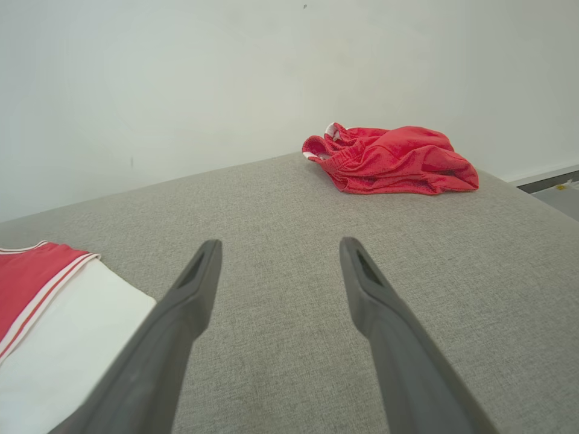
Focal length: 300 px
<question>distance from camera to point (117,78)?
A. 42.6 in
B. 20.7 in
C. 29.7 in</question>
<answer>B</answer>
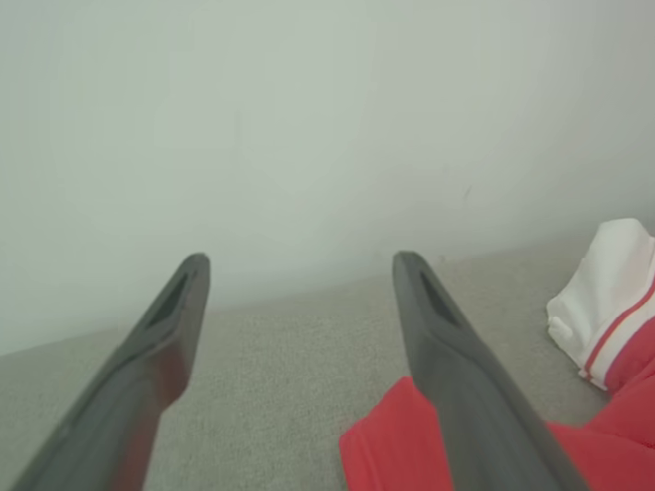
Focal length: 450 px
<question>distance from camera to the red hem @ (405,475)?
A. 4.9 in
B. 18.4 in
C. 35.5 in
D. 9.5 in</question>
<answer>D</answer>
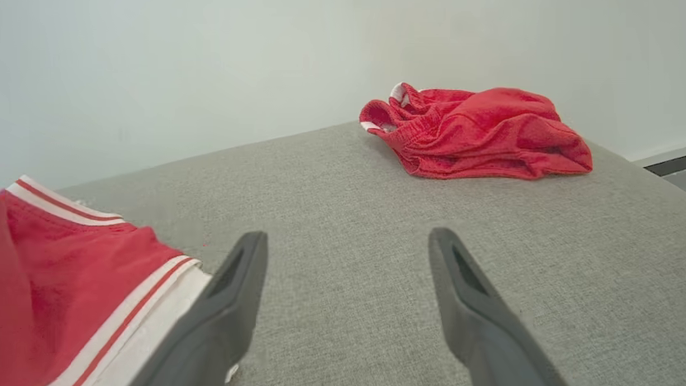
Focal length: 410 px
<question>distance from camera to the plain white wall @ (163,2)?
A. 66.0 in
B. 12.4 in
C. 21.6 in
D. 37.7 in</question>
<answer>C</answer>
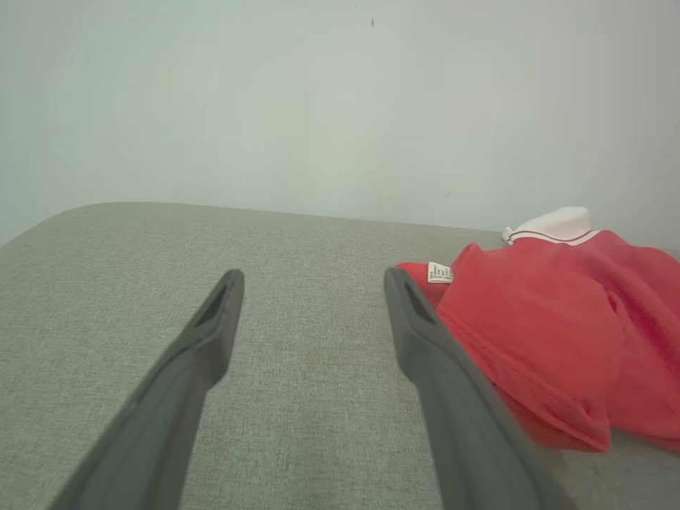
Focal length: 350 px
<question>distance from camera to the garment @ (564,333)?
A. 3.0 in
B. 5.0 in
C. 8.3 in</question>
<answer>C</answer>
